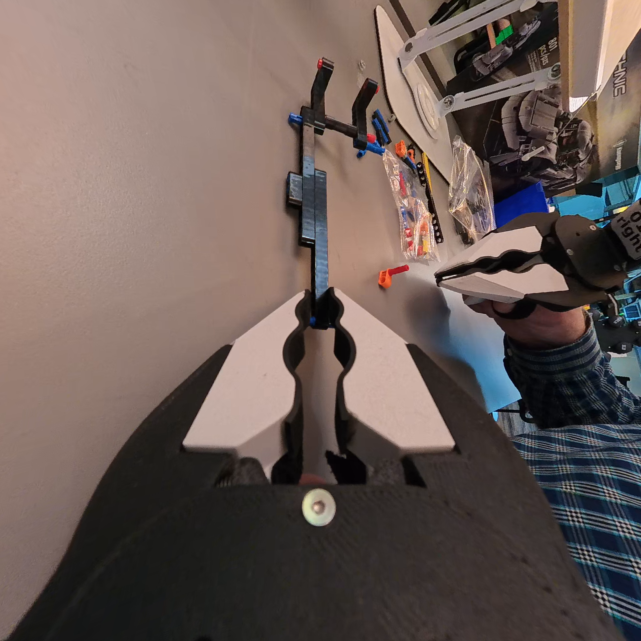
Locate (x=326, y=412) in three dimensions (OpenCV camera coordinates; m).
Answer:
(0.003, 0.053, 0.154)

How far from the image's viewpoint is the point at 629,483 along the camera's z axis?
188mm

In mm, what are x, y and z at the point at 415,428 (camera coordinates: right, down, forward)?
(24, 27, 67)

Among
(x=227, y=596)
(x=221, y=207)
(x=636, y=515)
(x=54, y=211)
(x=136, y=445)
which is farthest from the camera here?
(x=636, y=515)

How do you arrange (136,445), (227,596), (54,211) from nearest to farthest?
1. (227,596)
2. (136,445)
3. (54,211)

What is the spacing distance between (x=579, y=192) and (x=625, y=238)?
1.77 m

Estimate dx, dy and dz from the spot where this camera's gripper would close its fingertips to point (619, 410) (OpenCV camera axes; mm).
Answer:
(325, 113, 141)

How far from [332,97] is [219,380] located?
249 millimetres

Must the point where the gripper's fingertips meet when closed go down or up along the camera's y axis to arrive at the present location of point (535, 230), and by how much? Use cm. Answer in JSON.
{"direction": "up", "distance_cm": 6.3}

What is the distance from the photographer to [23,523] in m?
0.07

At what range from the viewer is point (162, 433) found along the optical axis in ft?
0.22

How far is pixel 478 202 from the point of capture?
1.589ft

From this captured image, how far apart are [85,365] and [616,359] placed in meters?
5.67

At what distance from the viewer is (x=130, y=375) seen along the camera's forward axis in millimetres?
93

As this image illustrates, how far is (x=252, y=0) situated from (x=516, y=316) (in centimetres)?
31.0

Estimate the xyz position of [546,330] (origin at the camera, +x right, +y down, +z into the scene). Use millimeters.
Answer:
(233, 10, 277)

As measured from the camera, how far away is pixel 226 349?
0.09m

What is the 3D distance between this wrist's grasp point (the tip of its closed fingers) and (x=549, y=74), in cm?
46.5

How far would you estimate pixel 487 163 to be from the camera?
541 mm

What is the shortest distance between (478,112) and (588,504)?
66.8 cm

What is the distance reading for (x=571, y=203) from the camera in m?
3.19

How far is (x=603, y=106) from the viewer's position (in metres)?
0.51

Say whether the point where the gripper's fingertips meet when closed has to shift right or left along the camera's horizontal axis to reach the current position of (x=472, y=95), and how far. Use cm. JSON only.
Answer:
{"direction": "right", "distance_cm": 23.2}

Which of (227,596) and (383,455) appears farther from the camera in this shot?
(383,455)

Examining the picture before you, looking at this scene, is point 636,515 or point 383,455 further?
point 636,515

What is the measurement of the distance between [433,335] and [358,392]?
0.765 ft

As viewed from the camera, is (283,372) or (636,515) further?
(636,515)
